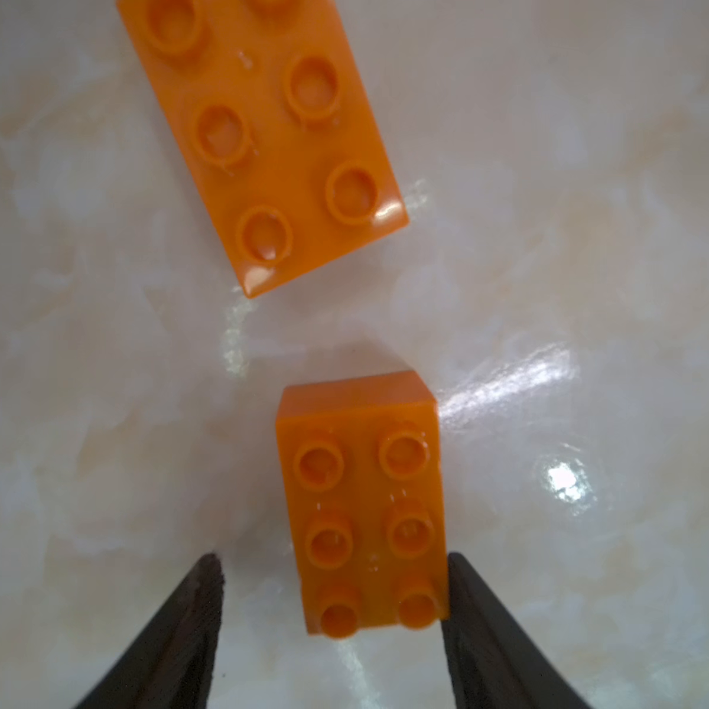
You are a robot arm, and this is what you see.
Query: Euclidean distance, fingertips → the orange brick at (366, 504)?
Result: 3.0 cm
